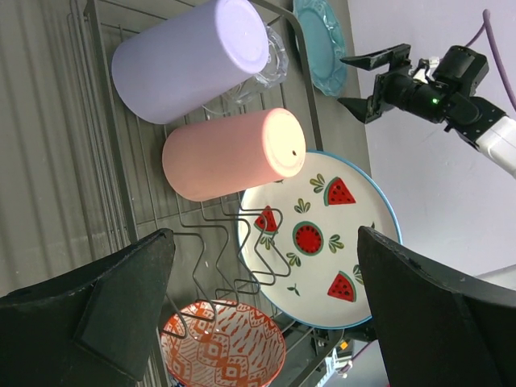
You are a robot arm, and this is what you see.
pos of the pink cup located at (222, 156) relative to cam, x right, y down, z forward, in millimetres (-34, -32, 275)
